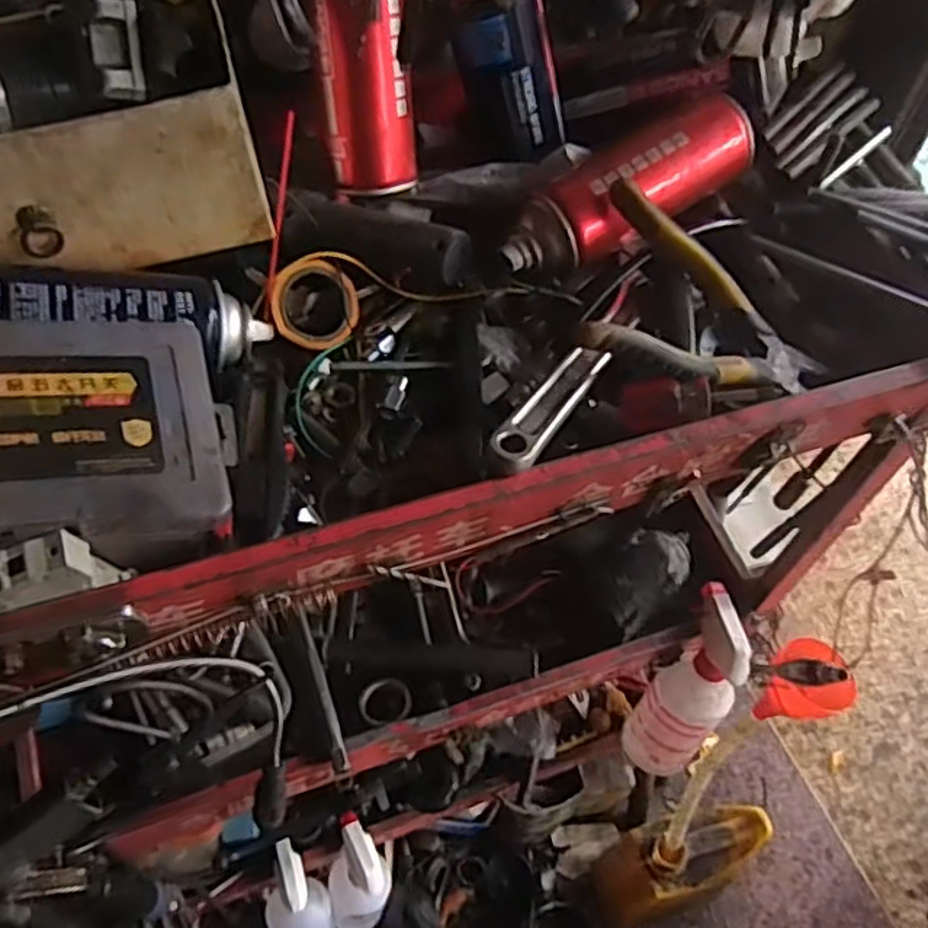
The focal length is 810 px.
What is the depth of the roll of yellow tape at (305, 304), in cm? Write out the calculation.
Endpoints: (313, 253), (313, 355)
True span ≈ 6.2 cm
Apparent span = 355 - 253 = 102 px
Distance = focal length · true span / apparent span = 810 · 6.2 / 102 = 49.2 cm
